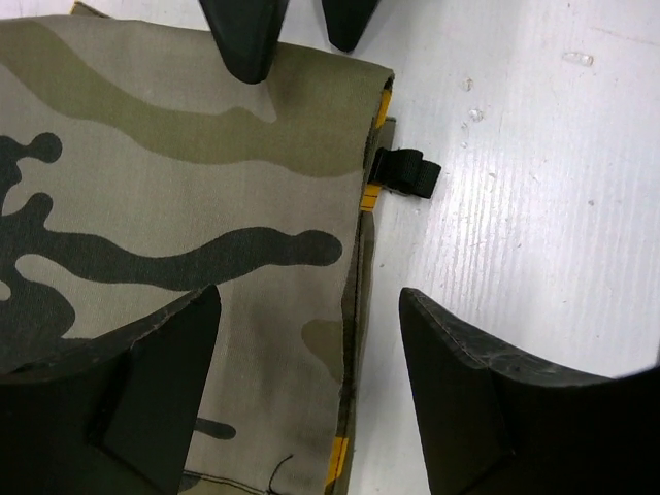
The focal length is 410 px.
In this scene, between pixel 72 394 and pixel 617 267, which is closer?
pixel 72 394

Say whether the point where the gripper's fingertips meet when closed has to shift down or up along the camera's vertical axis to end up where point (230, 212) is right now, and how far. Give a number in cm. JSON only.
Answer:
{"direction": "up", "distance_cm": 3.3}

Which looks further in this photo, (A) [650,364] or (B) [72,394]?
(A) [650,364]

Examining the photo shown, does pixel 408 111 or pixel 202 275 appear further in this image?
pixel 408 111

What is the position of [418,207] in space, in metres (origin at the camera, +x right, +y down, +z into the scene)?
(0.047, -0.022, 0.200)

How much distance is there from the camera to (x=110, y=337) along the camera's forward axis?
0.312ft

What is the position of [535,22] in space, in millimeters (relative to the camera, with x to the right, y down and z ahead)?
(102, -109, 191)

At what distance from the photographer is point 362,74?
0.15 metres

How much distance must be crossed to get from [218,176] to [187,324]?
7.3 cm

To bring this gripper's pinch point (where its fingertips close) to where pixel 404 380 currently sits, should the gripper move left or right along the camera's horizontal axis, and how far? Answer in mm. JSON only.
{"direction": "right", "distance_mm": 47}

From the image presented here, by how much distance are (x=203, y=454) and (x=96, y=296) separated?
0.08m

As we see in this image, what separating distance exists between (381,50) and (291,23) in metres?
0.05

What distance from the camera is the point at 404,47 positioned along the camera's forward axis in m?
0.20

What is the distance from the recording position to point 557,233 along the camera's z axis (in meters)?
0.19

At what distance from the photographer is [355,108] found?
15.0 centimetres

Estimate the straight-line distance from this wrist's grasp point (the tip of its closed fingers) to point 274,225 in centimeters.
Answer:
3.4

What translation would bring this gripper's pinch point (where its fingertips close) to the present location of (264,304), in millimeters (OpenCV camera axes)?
(-18, 5, 17)

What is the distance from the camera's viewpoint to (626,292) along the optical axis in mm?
191

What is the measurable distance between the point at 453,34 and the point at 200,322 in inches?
6.94

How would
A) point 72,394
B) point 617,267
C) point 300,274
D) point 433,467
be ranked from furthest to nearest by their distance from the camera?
point 617,267
point 300,274
point 433,467
point 72,394

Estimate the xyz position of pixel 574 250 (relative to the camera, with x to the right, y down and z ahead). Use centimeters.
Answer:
(12.1, -0.1, 19.3)

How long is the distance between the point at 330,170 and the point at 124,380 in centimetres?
10.3

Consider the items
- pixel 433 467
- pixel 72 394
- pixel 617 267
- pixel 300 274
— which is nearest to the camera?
pixel 72 394

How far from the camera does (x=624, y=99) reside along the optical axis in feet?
0.62

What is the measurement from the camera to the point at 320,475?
6.74 inches

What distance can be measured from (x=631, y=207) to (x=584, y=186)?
2.4 cm

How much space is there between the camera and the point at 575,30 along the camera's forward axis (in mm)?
189
